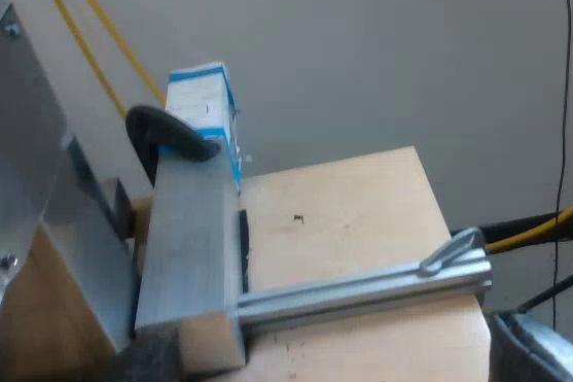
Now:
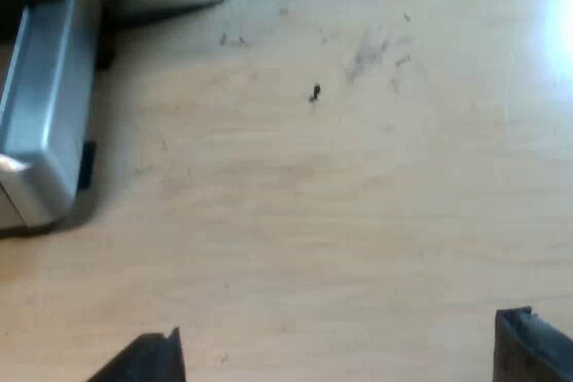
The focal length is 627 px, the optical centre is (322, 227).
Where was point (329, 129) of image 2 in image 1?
out of view
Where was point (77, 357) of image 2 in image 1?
out of view
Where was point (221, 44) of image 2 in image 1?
out of view
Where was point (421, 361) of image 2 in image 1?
out of view
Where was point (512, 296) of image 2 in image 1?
out of view
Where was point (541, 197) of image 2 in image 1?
out of view
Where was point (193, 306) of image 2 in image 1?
out of view
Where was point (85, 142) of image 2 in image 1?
out of view
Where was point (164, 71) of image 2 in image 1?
out of view
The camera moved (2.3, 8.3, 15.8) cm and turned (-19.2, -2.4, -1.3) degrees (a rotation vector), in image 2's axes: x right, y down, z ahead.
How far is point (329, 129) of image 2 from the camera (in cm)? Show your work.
Same point in image 1: out of view, so can't triangulate
Estimated depth ≈ 36.5 cm
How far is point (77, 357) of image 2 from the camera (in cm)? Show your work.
Same point in image 1: out of view, so can't triangulate
Estimated depth ≈ 31.4 cm
